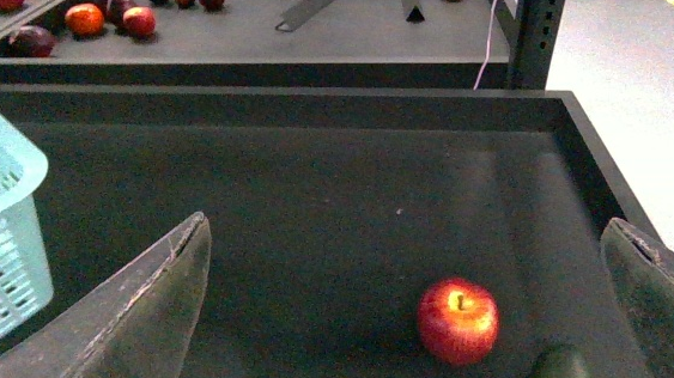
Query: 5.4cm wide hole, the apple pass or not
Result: Nope.
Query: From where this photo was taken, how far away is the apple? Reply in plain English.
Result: It's 46.5cm away.
